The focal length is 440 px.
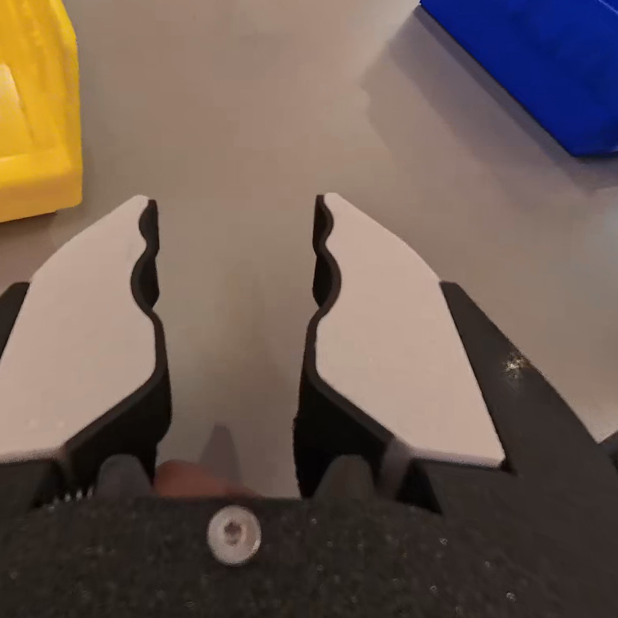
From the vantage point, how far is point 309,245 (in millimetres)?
262

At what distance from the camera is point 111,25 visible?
0.291m

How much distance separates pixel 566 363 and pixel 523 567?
0.260 m

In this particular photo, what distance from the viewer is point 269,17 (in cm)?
37.3

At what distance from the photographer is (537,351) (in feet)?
0.943

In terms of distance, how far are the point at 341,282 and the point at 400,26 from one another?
1.561 ft

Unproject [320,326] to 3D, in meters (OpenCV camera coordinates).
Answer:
(0.001, 0.002, 0.084)

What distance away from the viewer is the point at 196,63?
0.305 metres

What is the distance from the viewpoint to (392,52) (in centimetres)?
41.6

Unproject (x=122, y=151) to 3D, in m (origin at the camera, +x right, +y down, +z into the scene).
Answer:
(-0.115, -0.097, 0.242)

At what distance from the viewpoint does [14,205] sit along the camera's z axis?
0.168 metres

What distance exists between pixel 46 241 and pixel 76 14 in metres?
0.218

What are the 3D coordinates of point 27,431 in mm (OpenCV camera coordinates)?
(-41, 17, 62)

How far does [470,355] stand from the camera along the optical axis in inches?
3.28

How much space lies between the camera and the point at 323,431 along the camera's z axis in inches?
3.10
